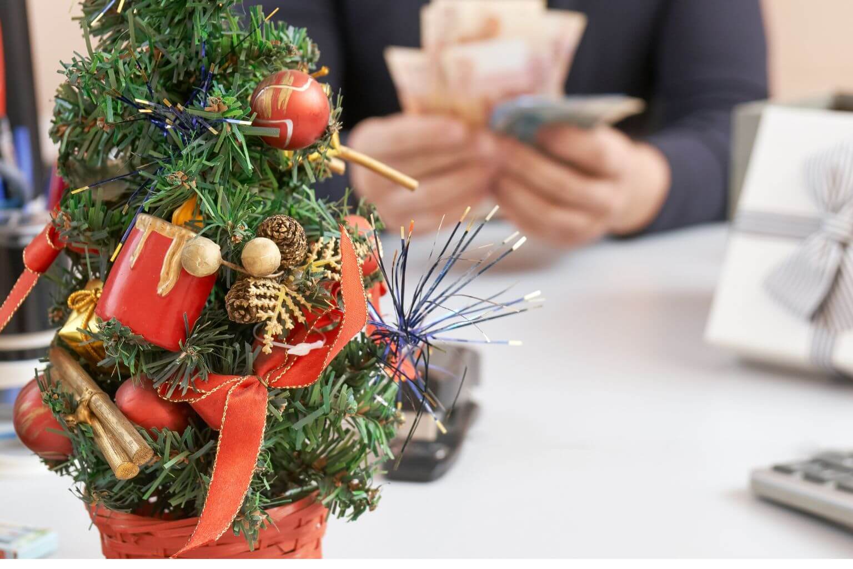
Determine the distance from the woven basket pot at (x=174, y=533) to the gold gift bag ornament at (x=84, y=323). Straight line: 7.7 centimeters.
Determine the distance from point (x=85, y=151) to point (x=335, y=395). Straight line: 12.1 centimeters.
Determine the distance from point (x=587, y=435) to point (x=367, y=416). Straight line: 22.4 centimeters.
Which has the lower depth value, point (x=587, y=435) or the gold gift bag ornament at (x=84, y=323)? The gold gift bag ornament at (x=84, y=323).
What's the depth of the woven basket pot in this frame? Around 42.3 centimeters.
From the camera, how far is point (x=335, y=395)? Around 42.2 centimeters.
